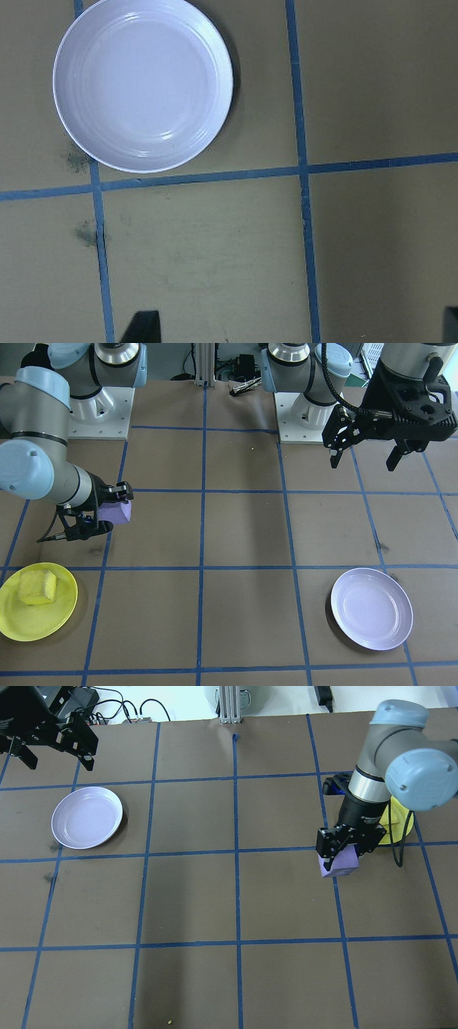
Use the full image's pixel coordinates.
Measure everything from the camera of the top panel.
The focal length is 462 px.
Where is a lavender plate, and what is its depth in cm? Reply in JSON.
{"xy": [145, 81], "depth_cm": 52.4}
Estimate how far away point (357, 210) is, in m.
0.53
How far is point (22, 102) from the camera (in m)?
0.53
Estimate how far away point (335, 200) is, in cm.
52.5
